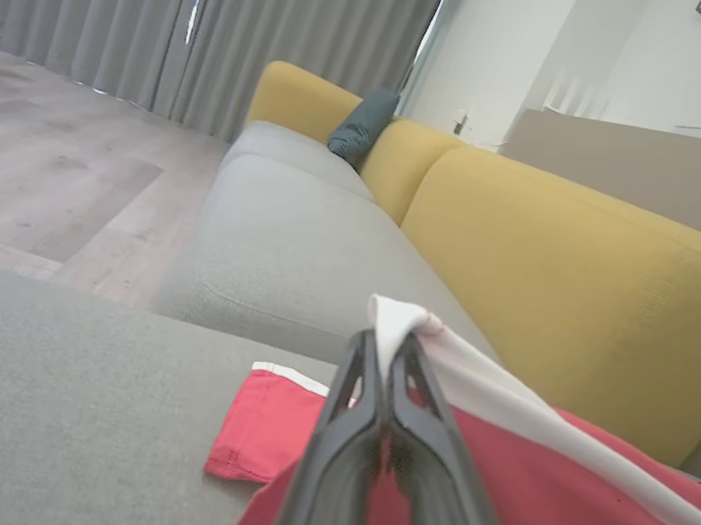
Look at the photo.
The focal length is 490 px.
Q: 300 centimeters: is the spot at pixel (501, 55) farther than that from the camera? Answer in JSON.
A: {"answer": false}
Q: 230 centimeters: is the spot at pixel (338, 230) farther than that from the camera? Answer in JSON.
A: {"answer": false}
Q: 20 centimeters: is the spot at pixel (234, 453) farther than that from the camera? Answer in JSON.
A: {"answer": true}
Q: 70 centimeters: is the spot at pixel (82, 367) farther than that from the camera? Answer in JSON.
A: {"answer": false}
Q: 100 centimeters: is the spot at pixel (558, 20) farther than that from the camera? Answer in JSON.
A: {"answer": true}
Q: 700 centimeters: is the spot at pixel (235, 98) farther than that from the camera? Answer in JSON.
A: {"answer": false}
